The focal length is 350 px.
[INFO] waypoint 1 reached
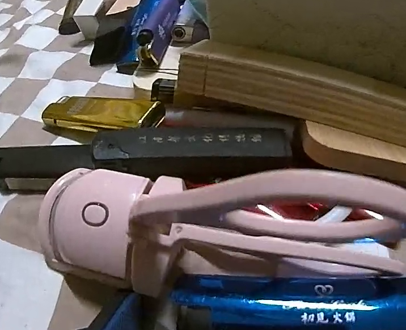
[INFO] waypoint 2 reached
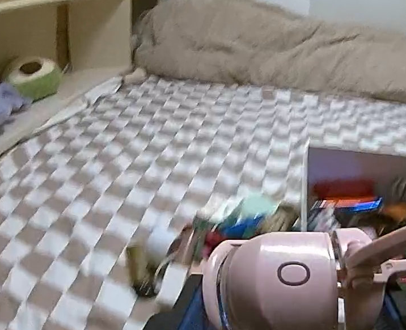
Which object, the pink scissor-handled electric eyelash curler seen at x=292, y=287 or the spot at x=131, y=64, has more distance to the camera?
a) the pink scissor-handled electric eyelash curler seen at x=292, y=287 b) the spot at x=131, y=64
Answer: b
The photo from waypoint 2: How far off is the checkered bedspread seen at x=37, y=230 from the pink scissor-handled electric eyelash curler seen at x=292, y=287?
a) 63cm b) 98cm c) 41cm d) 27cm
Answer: c
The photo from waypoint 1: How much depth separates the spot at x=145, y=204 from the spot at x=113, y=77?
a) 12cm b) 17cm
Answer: a
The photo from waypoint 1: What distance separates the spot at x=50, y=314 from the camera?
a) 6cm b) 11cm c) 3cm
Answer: b
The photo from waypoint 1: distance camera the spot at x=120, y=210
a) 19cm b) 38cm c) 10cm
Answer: c
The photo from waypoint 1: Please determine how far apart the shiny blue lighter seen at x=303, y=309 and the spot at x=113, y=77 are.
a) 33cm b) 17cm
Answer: b
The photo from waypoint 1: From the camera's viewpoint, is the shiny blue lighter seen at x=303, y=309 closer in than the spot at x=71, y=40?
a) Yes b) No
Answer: a
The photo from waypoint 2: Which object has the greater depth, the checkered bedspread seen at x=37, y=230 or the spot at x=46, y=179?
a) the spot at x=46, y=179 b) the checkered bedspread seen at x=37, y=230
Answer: a
